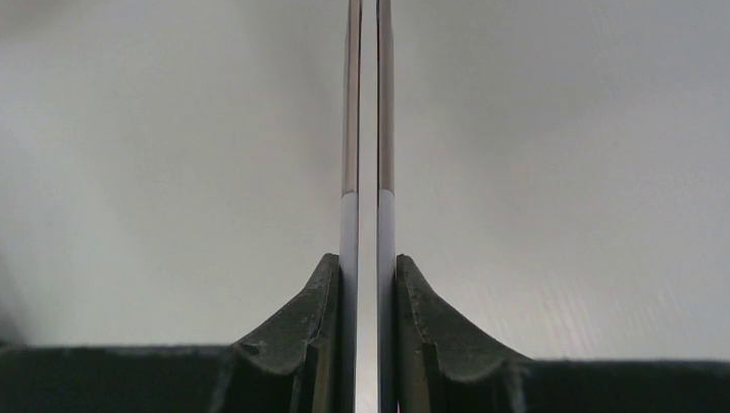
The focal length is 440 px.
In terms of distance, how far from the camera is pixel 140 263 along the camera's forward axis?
0.770 feet

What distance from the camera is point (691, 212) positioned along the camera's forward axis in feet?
0.62

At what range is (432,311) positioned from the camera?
0.10 meters

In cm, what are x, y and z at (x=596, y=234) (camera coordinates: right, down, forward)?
(10.6, 1.3, 19.6)

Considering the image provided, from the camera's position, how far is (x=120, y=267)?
0.24 m

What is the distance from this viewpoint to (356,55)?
0.20 m

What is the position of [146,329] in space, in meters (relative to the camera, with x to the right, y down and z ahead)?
(-0.119, 0.067, 0.240)

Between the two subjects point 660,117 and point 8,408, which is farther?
point 660,117

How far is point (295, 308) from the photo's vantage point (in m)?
0.10

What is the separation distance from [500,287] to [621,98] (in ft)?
0.33

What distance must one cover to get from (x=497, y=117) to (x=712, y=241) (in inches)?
4.34

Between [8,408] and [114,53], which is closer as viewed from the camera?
[8,408]

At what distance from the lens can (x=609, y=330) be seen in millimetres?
202

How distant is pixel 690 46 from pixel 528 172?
83 millimetres

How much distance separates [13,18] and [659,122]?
0.31 metres

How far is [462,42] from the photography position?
0.19m

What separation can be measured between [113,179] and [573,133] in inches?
8.91

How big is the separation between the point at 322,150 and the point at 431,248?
2.75 inches

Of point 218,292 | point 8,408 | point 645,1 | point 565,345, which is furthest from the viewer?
point 218,292

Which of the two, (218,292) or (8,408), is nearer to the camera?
(8,408)

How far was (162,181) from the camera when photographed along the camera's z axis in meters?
0.23

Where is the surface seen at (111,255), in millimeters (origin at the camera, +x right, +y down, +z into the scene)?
(-136, 26, 237)

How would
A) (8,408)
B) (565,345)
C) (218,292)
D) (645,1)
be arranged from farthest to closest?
(218,292) → (565,345) → (645,1) → (8,408)
